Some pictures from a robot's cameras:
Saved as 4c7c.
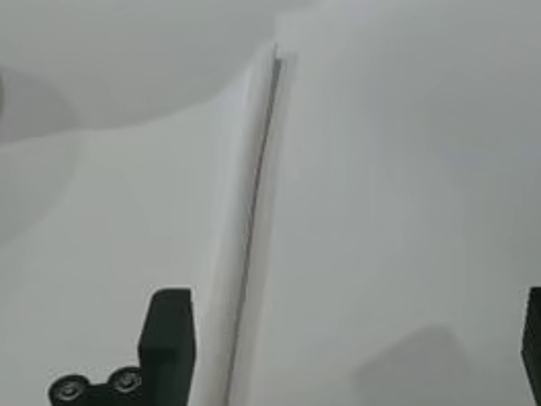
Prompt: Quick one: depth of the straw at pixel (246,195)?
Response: 10.3 inches

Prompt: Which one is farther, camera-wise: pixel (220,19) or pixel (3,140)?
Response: pixel (220,19)

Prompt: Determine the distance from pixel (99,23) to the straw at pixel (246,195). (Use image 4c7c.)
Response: 4.3 inches

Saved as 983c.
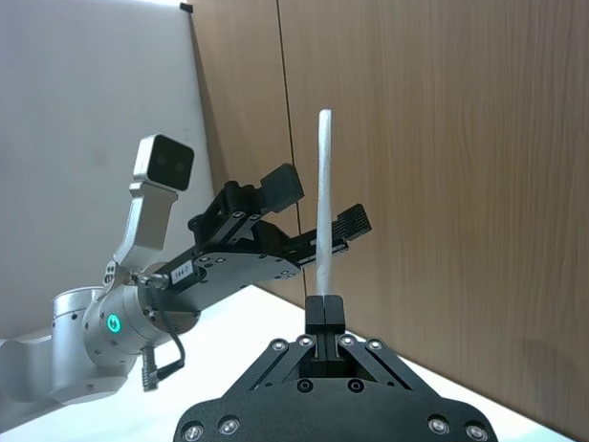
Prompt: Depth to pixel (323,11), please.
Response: 21.9 inches

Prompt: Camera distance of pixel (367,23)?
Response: 19.6 inches

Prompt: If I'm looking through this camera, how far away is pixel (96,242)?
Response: 33.4 inches

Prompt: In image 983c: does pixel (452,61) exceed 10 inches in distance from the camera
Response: yes

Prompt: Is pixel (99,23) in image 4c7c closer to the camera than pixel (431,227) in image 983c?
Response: yes

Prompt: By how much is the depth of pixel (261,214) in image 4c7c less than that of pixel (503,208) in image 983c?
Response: 5.9 inches

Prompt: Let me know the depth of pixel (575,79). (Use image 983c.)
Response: 13.0 inches

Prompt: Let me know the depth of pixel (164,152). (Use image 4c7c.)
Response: 10.8 inches

